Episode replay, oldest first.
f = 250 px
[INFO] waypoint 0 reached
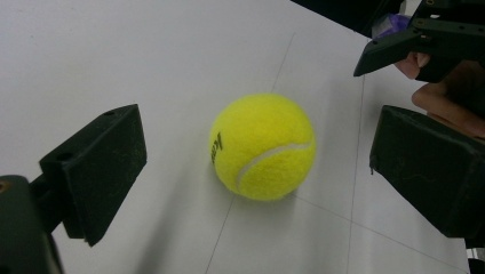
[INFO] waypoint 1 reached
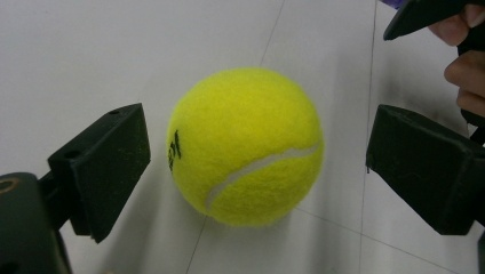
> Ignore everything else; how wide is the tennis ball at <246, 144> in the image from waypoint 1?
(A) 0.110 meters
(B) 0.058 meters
B
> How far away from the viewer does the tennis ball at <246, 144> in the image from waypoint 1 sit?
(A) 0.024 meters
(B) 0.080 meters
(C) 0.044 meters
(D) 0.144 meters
B
